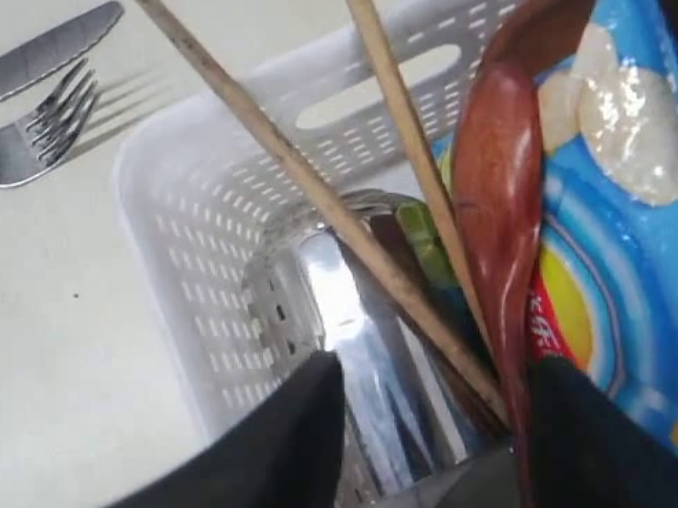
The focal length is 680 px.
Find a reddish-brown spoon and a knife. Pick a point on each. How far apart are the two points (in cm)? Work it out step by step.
Reddish-brown spoon: at (498, 145), depth ≈ 15.6 cm
Knife: at (51, 51), depth ≈ 27.6 cm
Offset in the image plane ≈ 17.4 cm
Depth offset = 27.6 - 15.6 = 12.0 cm
Total distance = sqrt(offset in the image plane^2 + depth offset^2) = sqrt(17.4^2 + 12.0^2) = 21.1 cm
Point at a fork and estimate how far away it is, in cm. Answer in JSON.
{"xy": [24, 149], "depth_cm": 27.1}
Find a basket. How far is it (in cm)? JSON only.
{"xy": [197, 189], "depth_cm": 20.1}
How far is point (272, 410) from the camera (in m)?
0.092
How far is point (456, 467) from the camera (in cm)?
18.3
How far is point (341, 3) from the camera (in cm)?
27.1
